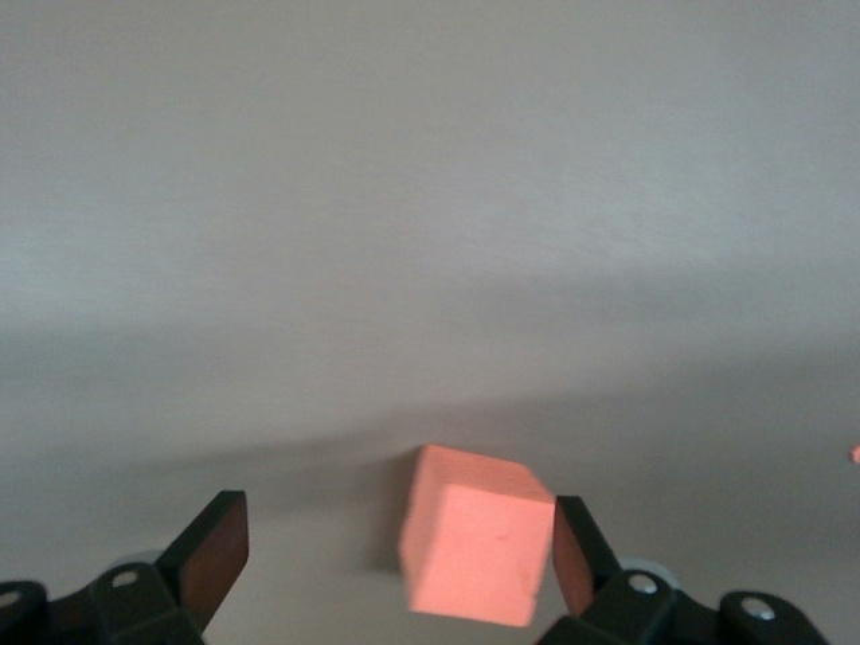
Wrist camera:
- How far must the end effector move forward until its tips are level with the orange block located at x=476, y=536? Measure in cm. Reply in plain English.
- To be level with the orange block located at x=476, y=536, the gripper must still advance 6.1cm.
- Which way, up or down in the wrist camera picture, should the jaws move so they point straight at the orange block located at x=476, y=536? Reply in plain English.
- In this camera frame, the fingers aim at the orange block located at x=476, y=536 once they move down.
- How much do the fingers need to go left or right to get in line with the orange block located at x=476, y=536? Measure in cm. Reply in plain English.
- Lining my fingers up with the orange block located at x=476, y=536 takes a sideways move of 2.9cm to the right.
